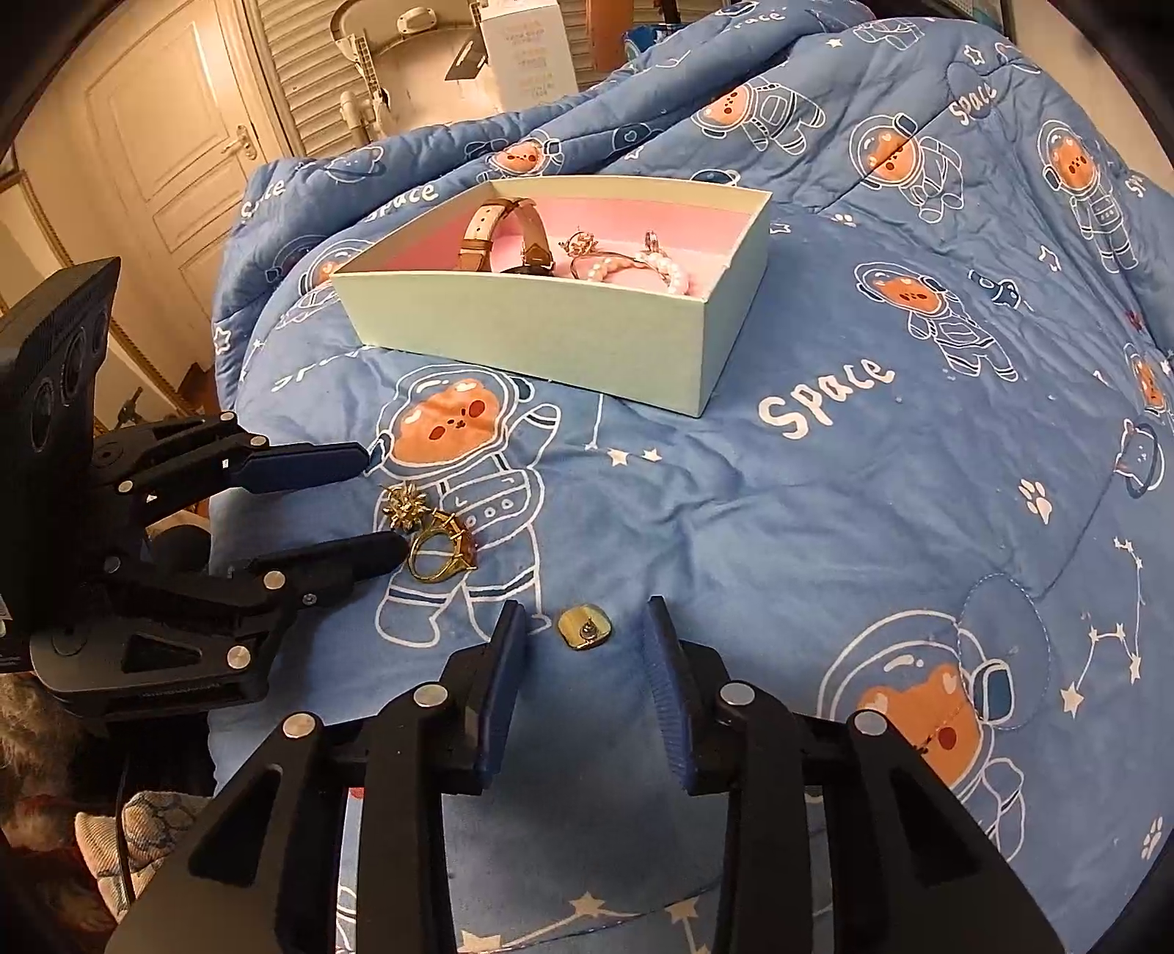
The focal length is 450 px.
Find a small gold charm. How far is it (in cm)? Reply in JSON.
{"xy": [585, 627], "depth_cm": 11.8}
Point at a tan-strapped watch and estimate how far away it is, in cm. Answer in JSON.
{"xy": [478, 236], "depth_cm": 18.9}
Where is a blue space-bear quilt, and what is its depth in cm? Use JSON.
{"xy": [915, 508], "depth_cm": 12.4}
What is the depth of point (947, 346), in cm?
16.7
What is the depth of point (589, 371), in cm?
16.9
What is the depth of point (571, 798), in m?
0.091
